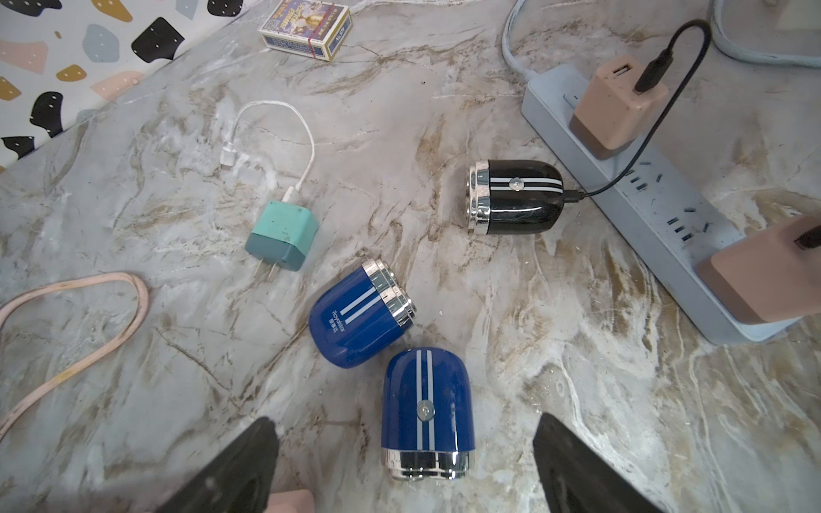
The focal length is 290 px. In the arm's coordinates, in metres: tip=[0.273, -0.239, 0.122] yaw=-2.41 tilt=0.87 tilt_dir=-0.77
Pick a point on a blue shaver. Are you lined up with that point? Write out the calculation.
Blue shaver: pixel (426, 390)
Spot straight below the gripper: (417, 414)
Gap right in the image ≈ 0.006 m
Gap up in the image ≈ 0.012 m
Image right, in the arm's axes = (cos(yaw), sin(yaw)) = (cos(-2.41), sin(-2.41)) = (-0.744, -0.668)
Image up, in the arm's axes = (-sin(yaw), cos(yaw)) = (0.668, -0.744)
Move = gap right × image right + gap up × image up = 0.006 × (-0.744, -0.668) + 0.012 × (0.668, -0.744) = (0.004, -0.013) m
New position = tip + move = (0.273, -0.239) + (0.004, -0.013) = (0.277, -0.252) m
Distance to move = √(0.004² + (-0.013)²) = 0.014 m
Lined up (within 0.02 m)? 0.014 < 0.02, so yes
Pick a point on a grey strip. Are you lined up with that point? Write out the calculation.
Grey strip: pixel (657, 213)
Spot straight below the gripper: (417, 414)
Gap right in the image ≈ 0.167 m
Gap up in the image ≈ 0.117 m
Image right, in the arm's axes = (cos(yaw), sin(yaw)) = (cos(-2.41), sin(-2.41)) = (-0.744, -0.668)
Image up, in the arm's axes = (-sin(yaw), cos(yaw)) = (0.668, -0.744)
Move = gap right × image right + gap up × image up = 0.167 × (-0.744, -0.668) + 0.117 × (0.668, -0.744) = (-0.046, -0.199) m
New position = tip + move = (0.273, -0.239) + (-0.046, -0.199) = (0.227, -0.438) m
Distance to move = √((-0.046)² + (-0.199)²) = 0.204 m
Lined up (within 0.02 m)? 0.204 ≥ 0.02, so no
